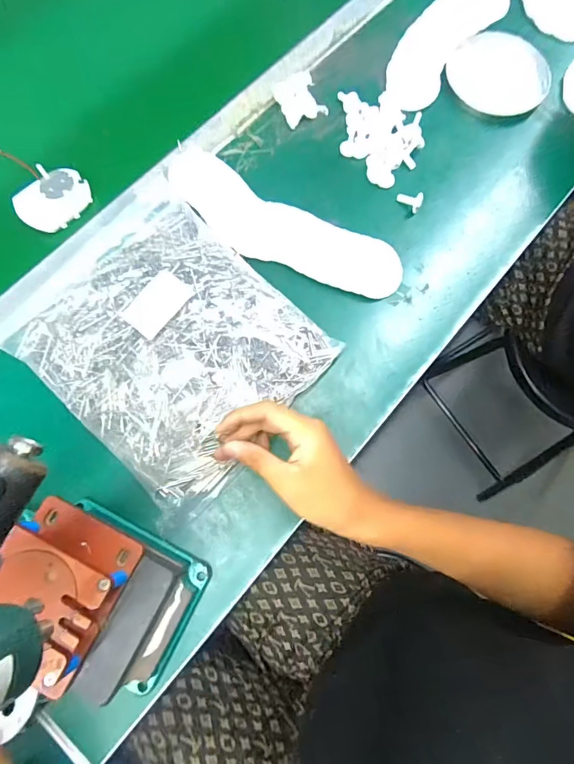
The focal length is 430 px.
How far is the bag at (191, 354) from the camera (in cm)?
41.6
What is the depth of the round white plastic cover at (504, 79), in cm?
54.9
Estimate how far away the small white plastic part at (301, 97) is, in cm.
52.3
